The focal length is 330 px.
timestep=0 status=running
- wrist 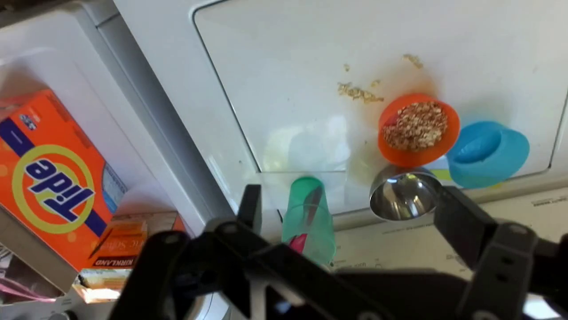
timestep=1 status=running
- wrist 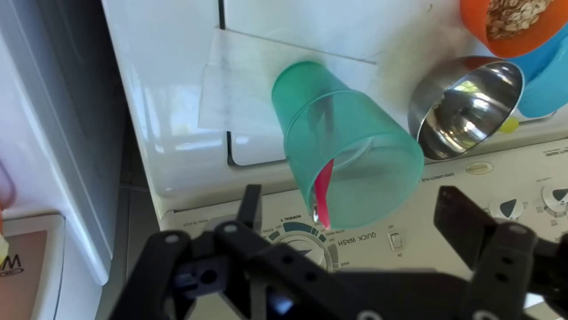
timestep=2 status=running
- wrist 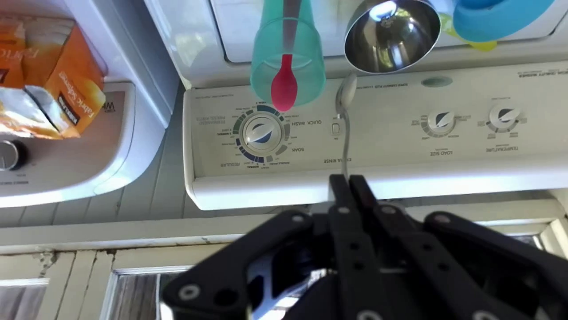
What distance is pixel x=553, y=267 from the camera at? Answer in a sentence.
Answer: Pixel x=553, y=267 appears at a camera distance of 9.5 cm.
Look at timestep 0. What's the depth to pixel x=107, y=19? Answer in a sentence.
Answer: The camera is separated from pixel x=107, y=19 by 49.3 cm.
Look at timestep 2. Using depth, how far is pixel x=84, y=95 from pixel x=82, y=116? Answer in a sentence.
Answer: The vector from pixel x=84, y=95 to pixel x=82, y=116 has a length of 3.1 cm.
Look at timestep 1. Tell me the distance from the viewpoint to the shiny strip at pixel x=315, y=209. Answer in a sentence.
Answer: Relative to the camera, the shiny strip at pixel x=315, y=209 sits at a depth of 20.6 cm.
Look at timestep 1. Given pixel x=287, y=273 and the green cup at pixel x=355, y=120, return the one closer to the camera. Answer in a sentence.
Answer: In the depth comparison of pixel x=287, y=273 and the green cup at pixel x=355, y=120, the closer one is pixel x=287, y=273.
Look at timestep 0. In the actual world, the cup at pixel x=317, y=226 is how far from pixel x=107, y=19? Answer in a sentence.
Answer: distance from the cup at pixel x=317, y=226 to pixel x=107, y=19 is roughly 44.7 cm
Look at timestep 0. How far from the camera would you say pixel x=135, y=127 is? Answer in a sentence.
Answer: The photo places pixel x=135, y=127 at a depth of 54.4 cm.
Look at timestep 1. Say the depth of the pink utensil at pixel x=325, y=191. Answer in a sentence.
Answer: From the lens, the pink utensil at pixel x=325, y=191 is about 21.7 cm away.
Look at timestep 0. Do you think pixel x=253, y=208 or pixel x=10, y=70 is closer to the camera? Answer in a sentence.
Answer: Of the two, pixel x=253, y=208 and pixel x=10, y=70, the one nearest the camera is pixel x=253, y=208.
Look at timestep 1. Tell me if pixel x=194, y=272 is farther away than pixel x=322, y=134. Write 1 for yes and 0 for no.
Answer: 0
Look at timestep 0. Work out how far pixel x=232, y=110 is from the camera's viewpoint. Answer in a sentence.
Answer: The range from the camera to pixel x=232, y=110 is 52.1 cm.
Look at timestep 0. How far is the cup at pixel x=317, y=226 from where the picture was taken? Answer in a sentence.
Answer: The cup at pixel x=317, y=226 lies at roughly 49.2 cm from the camera.
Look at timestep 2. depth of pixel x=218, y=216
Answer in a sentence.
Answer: The depth of pixel x=218, y=216 is 80.2 cm.
